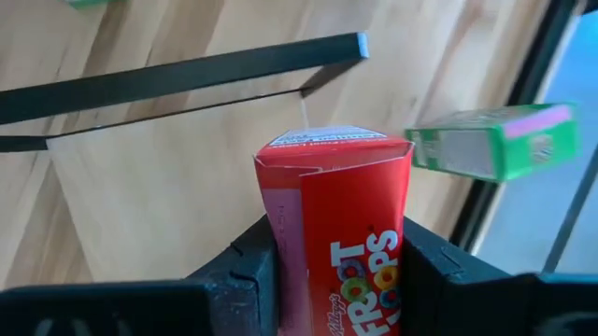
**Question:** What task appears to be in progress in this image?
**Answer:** A packaged item appears to be in the process of being picked up or moved.

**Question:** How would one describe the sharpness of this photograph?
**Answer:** Somewhat soft and blurry

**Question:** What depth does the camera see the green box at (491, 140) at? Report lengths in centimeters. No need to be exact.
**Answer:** approx. 21cm

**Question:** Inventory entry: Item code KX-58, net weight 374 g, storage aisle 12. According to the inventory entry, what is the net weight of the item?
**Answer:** The net weight of the item is recorded as 374 g.

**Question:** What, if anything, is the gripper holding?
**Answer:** The gripper is holding a red Kellogg's Froot Loops box.

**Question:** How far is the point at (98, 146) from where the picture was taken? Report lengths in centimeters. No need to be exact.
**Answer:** approx. 23cm

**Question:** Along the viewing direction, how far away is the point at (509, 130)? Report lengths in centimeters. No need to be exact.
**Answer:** approx. 21cm

